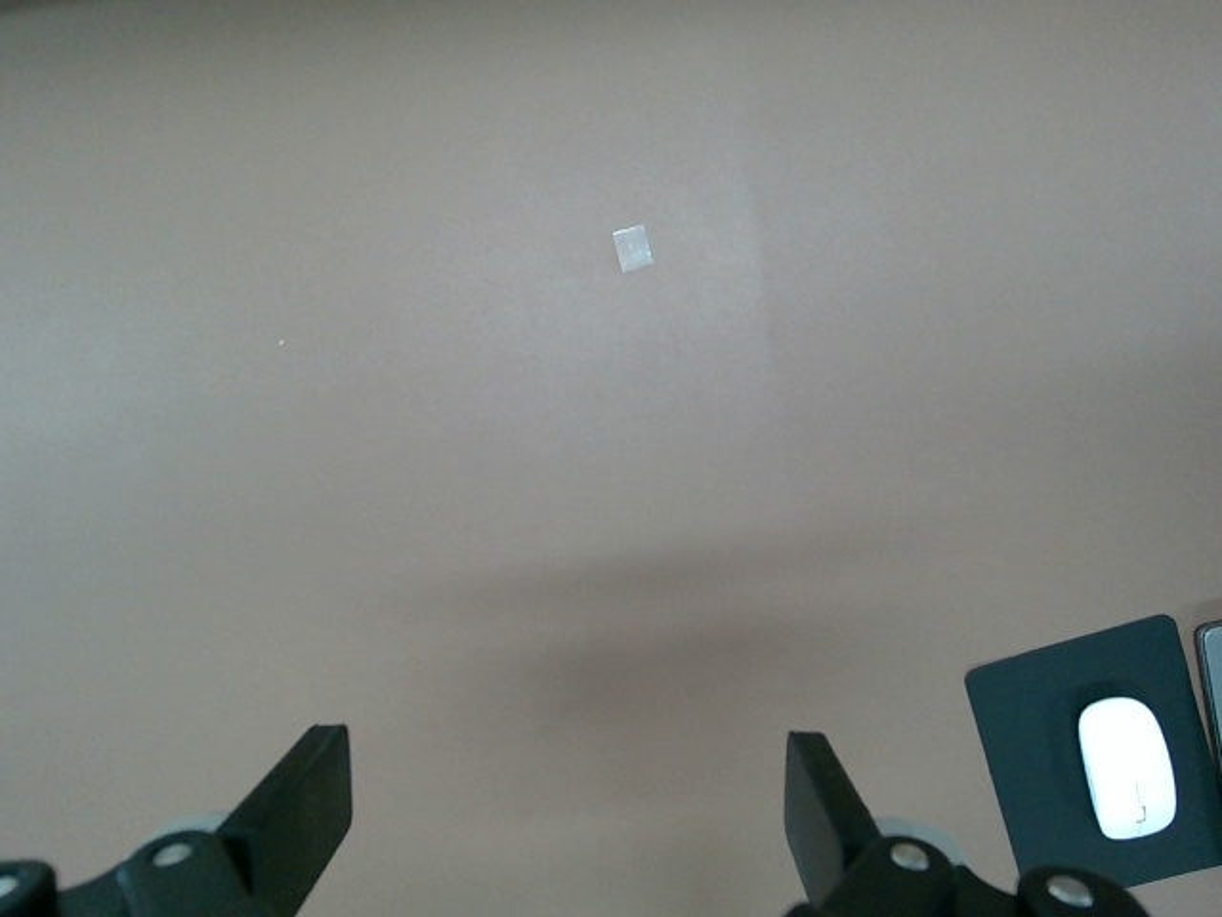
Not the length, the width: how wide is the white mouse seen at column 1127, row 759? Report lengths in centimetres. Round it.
6
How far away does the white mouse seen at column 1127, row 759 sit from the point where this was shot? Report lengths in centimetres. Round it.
55
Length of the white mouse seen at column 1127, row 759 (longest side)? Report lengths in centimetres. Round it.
11
